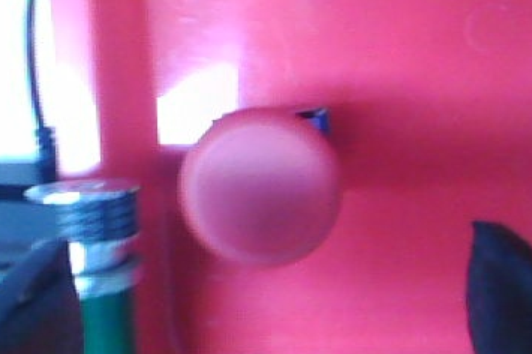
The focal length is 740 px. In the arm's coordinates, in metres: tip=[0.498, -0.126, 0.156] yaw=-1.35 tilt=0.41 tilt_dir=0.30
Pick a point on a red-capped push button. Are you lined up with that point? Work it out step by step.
Red-capped push button: pixel (260, 183)
Where the gripper would land: (291, 238)
Gap right in the image ≈ -0.007 m
Gap up in the image ≈ 0.013 m
Image right, in the arm's axes = (cos(yaw), sin(yaw)) = (cos(-1.35), sin(-1.35)) = (0.219, -0.976)
Image up, in the arm's axes = (-sin(yaw), cos(yaw)) = (0.976, 0.219)
Move = gap right × image right + gap up × image up = -0.007 × (0.219, -0.976) + 0.013 × (0.976, 0.219) = (0.011, 0.010) m
Target = tip + move = (0.498, -0.126) + (0.011, 0.010) = (0.509, -0.116) m
Distance to move = √(0.011² + 0.010²) = 0.015 m
Lined up (within 0.02 m)? 0.015 < 0.02, so yes
